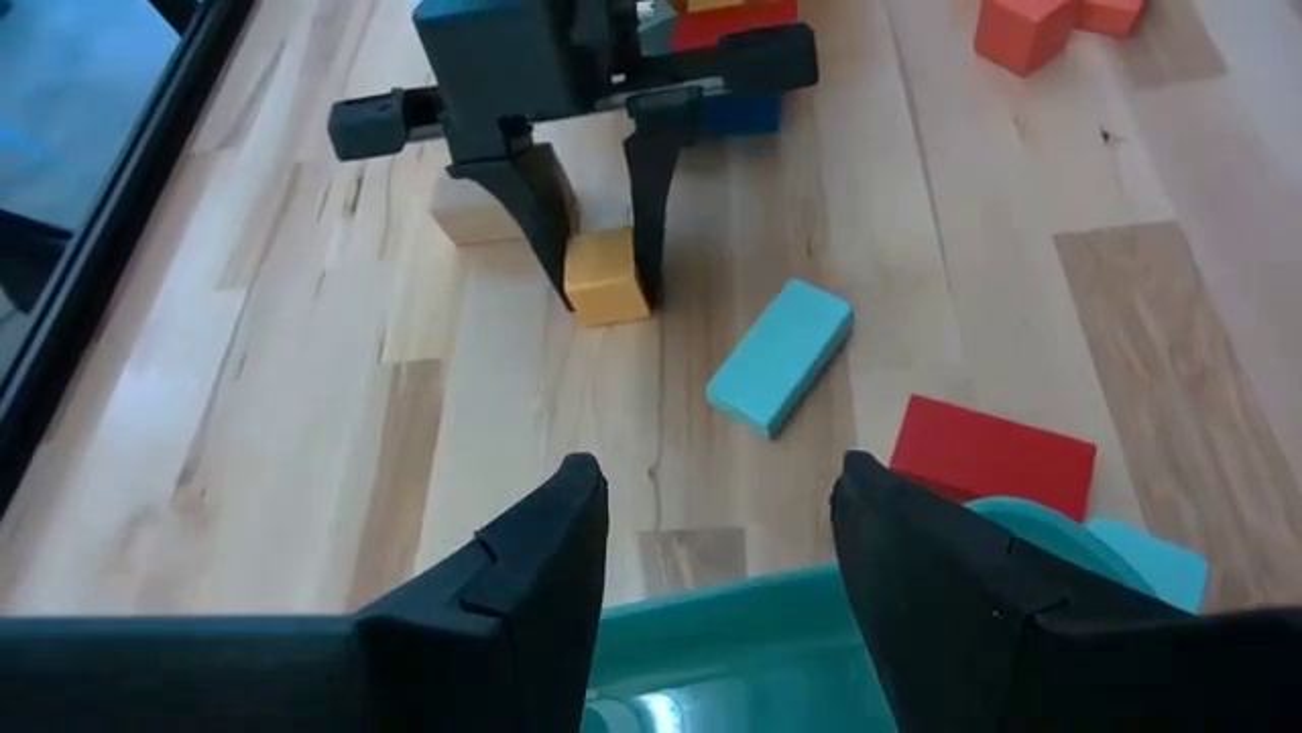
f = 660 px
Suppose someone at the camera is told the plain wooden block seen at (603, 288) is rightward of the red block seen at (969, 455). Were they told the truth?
no

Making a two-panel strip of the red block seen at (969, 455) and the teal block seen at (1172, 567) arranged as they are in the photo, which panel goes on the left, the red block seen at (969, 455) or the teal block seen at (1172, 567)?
the red block

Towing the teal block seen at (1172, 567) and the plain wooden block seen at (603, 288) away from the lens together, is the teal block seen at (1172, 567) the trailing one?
yes

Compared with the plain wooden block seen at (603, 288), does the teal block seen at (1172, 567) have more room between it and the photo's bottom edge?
no

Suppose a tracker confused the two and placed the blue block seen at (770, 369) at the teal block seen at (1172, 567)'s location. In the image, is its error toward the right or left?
right

